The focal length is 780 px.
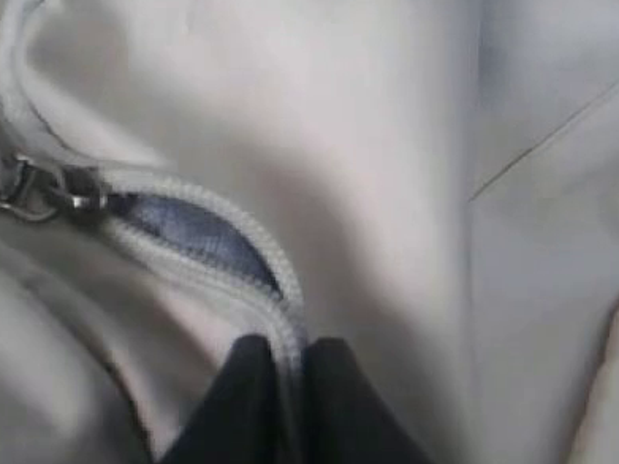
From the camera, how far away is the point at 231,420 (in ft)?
0.300

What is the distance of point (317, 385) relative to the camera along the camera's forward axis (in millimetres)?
101

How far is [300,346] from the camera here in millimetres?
113

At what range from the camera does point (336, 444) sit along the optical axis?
8.8 centimetres

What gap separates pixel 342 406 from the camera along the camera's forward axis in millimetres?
95
